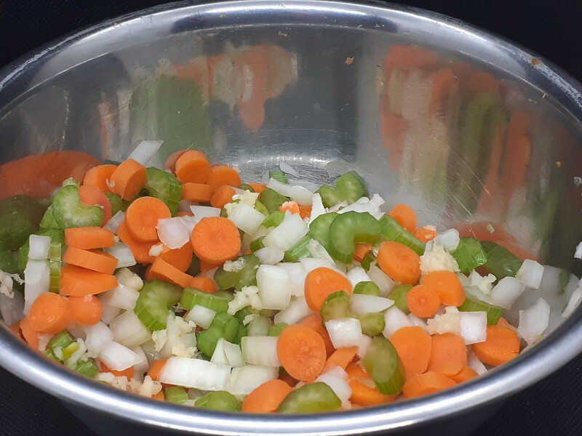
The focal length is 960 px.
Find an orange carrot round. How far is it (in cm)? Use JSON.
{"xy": [301, 352], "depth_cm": 36.7}
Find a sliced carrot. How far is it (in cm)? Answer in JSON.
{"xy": [84, 281], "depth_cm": 38.5}
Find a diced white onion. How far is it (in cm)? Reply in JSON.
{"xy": [195, 373], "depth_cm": 38.0}
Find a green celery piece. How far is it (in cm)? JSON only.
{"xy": [311, 400], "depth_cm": 33.9}
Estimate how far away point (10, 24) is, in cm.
46.1
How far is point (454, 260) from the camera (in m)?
0.418
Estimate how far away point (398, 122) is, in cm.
46.6
